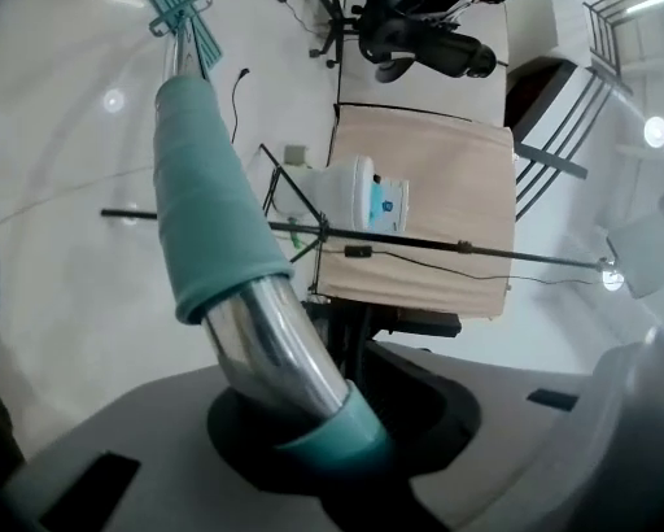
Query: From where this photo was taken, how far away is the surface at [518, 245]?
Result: 161.2 cm or so.
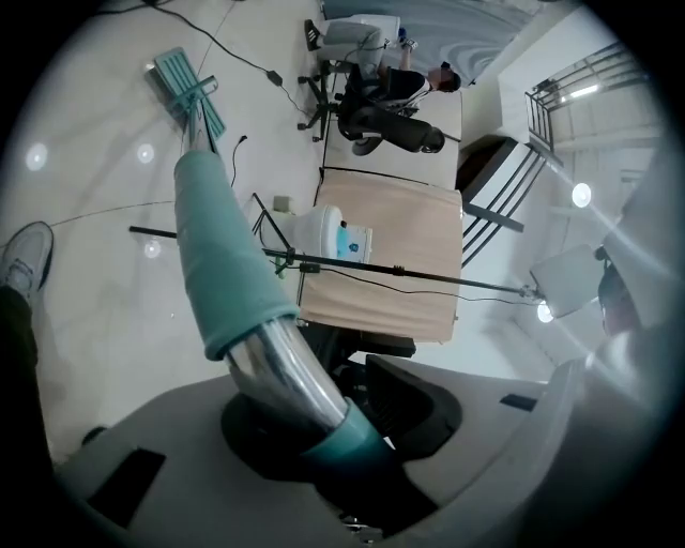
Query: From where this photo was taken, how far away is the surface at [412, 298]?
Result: 123.2 cm or so.
